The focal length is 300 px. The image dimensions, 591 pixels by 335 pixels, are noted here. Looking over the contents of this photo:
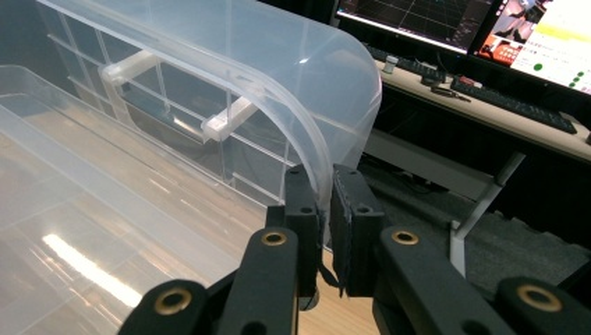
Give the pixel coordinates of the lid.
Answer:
[314, 84]

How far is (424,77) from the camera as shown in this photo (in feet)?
3.85

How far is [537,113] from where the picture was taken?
1.14 metres

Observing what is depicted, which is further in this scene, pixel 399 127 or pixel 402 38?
pixel 399 127

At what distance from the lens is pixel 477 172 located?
146.7cm

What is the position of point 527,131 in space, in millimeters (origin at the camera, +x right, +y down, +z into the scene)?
(716, -110, 925)

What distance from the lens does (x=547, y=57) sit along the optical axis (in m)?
1.20

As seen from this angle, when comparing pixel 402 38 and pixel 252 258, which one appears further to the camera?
pixel 402 38

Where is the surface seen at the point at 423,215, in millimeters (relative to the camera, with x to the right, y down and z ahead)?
(740, 277, 1745)

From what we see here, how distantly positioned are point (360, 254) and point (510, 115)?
1.26 meters

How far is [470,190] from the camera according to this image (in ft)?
4.94

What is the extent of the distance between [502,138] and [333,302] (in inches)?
30.93

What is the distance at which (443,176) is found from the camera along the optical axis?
1.54 metres

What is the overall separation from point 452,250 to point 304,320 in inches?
55.58

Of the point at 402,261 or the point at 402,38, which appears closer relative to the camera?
the point at 402,261

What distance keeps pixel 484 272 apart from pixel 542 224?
734 mm

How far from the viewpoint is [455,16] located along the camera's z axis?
127.3cm

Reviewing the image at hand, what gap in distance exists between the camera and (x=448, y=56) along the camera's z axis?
1389mm
